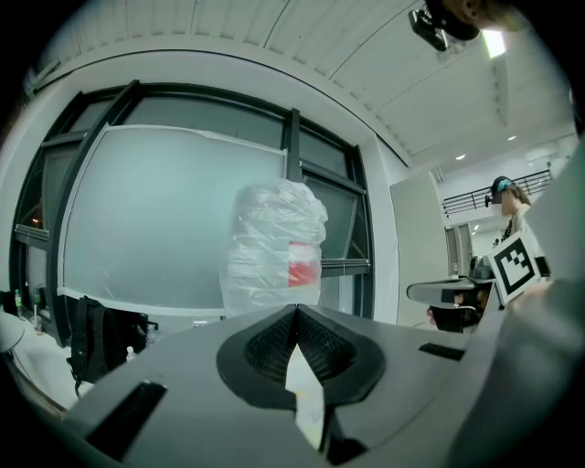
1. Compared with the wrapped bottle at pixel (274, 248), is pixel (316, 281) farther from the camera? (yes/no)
Yes
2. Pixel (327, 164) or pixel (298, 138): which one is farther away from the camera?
Pixel (327, 164)
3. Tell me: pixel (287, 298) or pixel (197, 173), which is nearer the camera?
Pixel (287, 298)
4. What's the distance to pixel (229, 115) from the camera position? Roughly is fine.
97 centimeters
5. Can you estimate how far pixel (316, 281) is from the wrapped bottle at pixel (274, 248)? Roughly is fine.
14 centimeters
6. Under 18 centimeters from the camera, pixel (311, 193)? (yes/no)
No
